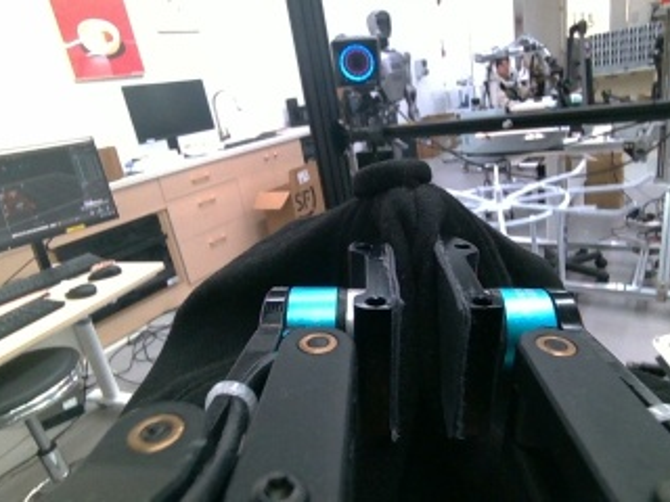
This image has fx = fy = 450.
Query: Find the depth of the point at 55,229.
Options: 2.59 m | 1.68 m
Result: 1.68 m
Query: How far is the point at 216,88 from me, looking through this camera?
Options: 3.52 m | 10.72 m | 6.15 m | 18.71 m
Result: 3.52 m
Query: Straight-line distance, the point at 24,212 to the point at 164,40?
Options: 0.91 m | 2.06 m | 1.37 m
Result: 2.06 m
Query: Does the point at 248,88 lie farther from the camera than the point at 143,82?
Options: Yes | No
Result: Yes
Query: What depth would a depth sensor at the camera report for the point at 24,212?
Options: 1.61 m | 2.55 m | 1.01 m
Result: 1.61 m
